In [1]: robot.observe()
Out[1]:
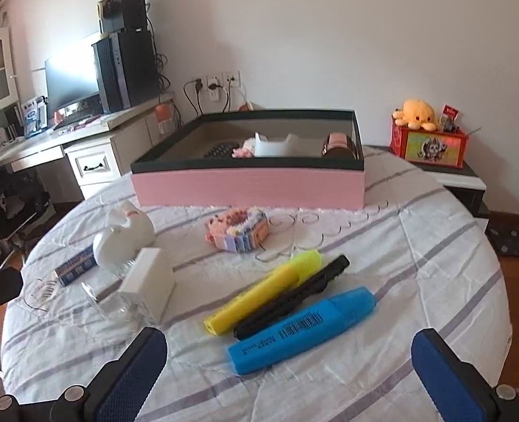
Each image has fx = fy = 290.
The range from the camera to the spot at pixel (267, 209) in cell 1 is 0.32 m.
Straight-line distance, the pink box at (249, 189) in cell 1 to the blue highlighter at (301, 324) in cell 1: 0.18 m.
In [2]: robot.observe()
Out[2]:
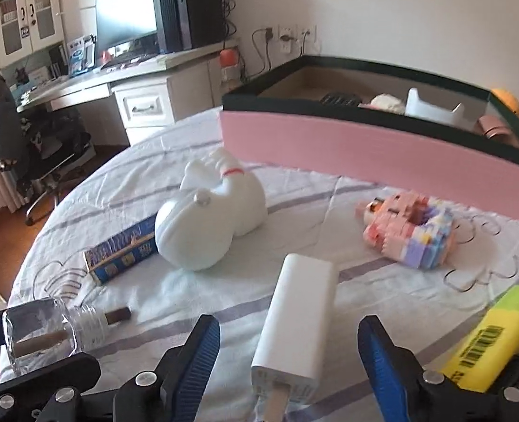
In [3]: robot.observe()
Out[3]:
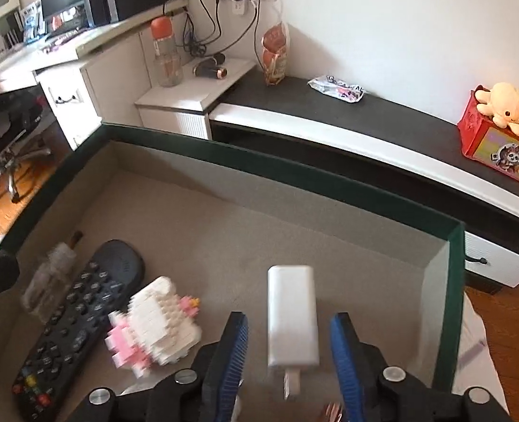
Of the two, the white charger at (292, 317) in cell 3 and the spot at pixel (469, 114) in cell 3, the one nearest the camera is the white charger at (292, 317) in cell 3.
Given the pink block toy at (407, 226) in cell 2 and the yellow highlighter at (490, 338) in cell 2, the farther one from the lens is the pink block toy.
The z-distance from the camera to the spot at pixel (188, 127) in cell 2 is 0.33 m.
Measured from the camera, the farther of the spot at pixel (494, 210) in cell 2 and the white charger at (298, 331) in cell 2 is the spot at pixel (494, 210) in cell 2.
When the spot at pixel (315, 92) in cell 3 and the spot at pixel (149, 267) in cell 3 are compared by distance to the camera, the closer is the spot at pixel (149, 267) in cell 3.
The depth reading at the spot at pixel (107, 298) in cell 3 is 0.16 m.
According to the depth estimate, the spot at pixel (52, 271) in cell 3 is 0.17 m from the camera.
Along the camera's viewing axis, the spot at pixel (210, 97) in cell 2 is 1.17 m out.
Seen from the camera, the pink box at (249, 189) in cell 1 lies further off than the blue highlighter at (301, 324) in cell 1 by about 0.15 m.
